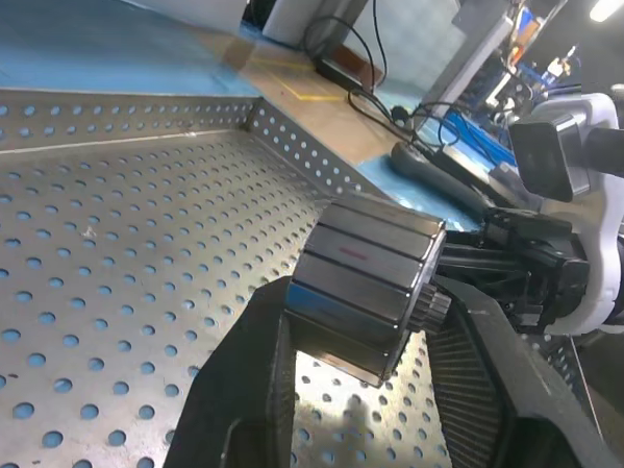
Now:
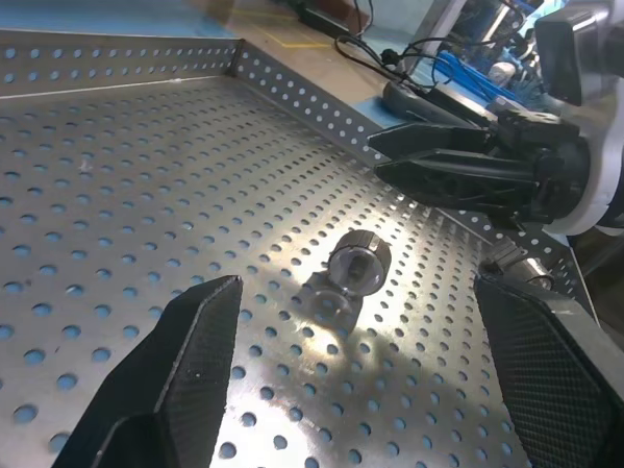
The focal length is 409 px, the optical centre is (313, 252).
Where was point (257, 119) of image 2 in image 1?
[268, 179]
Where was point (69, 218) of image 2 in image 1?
[66, 295]
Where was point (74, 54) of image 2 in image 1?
[93, 111]
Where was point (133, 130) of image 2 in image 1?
[143, 191]
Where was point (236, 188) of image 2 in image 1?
[242, 259]
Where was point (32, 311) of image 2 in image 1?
[13, 411]
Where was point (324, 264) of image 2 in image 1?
hidden
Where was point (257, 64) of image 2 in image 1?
[273, 122]
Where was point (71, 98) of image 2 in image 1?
[84, 153]
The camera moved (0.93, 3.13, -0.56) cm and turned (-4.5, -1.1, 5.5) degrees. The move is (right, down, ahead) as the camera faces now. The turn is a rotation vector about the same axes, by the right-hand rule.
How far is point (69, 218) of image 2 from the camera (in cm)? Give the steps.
Match in image 1: (66, 295)
Lens distortion: small
With the camera's turn undone = (66, 295) rotated by (4.5, 1.1, -5.5) degrees = (82, 285)
Parallax in y = 285 − 218 = 67 px
Pixels from centre = 285 − 252 = 33 px
Depth = (focal length × move down − pixels from centre × move ahead) / parallax = (409 × 3.13 − 33 × (-0.56)) / 67 = (1280.17 − (-18.48)) / 67 = 1298.65 / 67 = 19.4 cm
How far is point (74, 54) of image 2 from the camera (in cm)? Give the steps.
Match in image 1: (93, 111)
Lens distortion: small
With the camera's turn undone = (93, 111) rotated by (4.5, 1.1, -5.5) degrees = (83, 98)
Parallax in y = 98 − 54 = 44 px
Pixels from centre = 98 − 252 = -154 px
Depth = (focal length × move down − pixels from centre × move ahead) / parallax = (409 × 3.13 − (-154) × (-0.56)) / 44 = (1280.17 − 86.24) / 44 = 1193.93 / 44 = 27.1 cm
